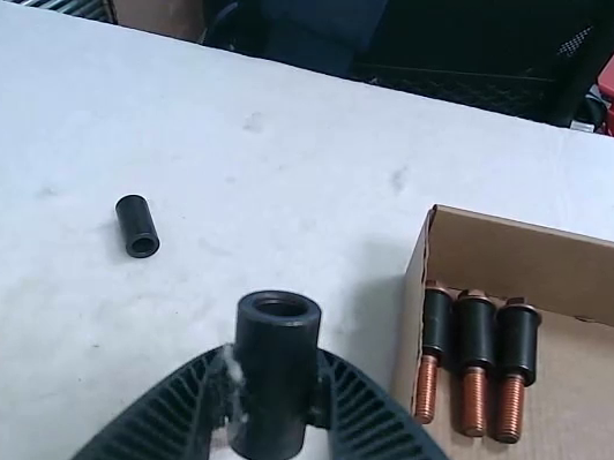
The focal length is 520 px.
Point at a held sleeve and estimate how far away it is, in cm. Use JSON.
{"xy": [278, 327], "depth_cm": 12.0}
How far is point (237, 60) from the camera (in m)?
0.431
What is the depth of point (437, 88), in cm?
61.4
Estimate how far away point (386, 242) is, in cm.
30.8
